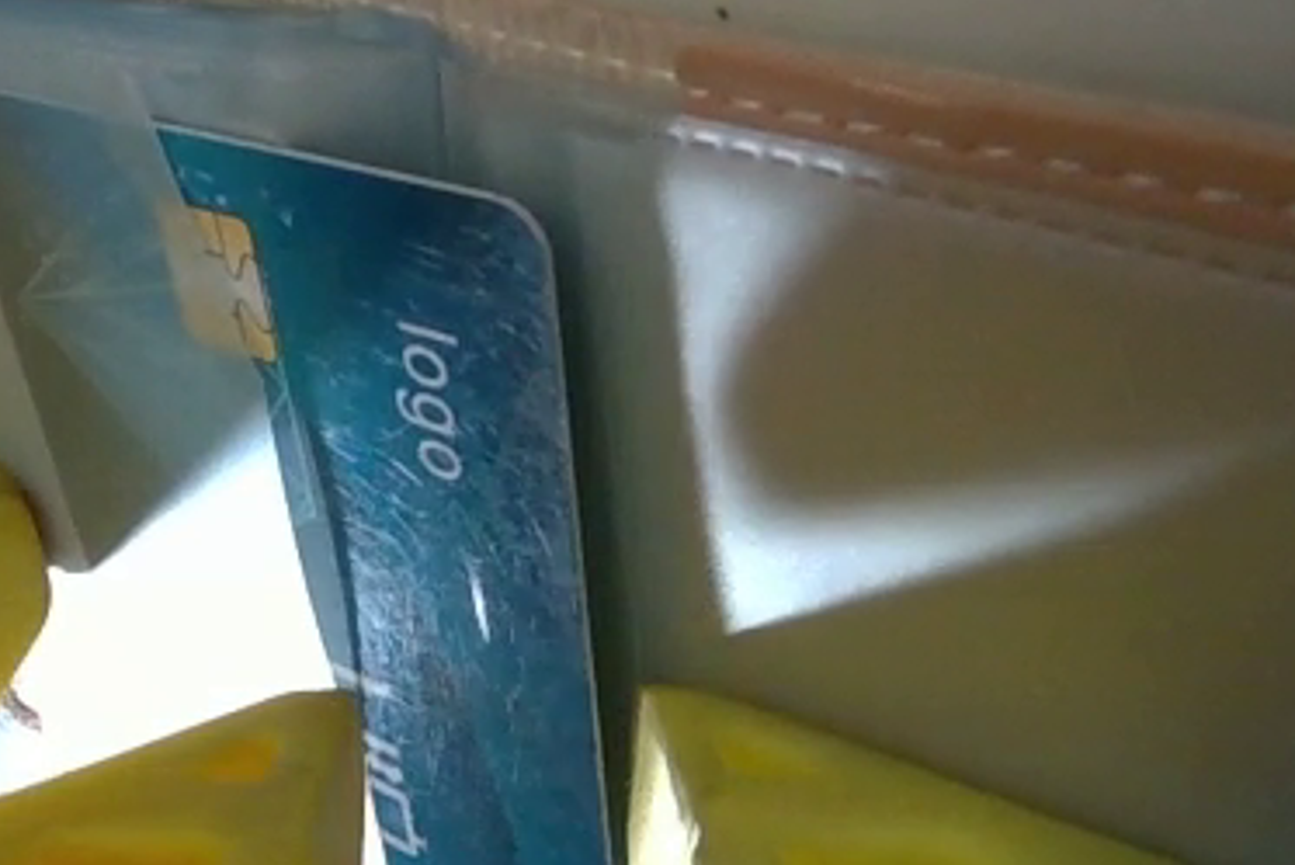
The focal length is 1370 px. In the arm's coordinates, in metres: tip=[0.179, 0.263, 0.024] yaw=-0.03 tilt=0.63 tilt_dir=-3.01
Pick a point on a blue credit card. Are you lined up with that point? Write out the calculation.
Blue credit card: pixel (418, 477)
Where the gripper would land, going straight down: (510, 742)
Error right in the image ≈ -0.008 m
Error up in the image ≈ 0.020 m
Image right, in the arm's axes = (cos(yaw), sin(yaw)) = (cos(-0.03), sin(-0.03)) = (1.000, -0.030)
Image up, in the arm's axes = (-sin(yaw), cos(yaw)) = (0.030, 1.000)
Move = error right × image right + error up × image up = -0.008 × (1.000, -0.030) + 0.020 × (0.030, 1.000) = (-0.007, 0.020) m
Target = tip + move = (0.179, 0.263) + (-0.007, 0.020) = (0.172, 0.283) m
Length of the move = √((-0.007)² + 0.020²) = 0.021 m
Lined up (within 0.02 m)? 0.021 ≥ 0.02, so no
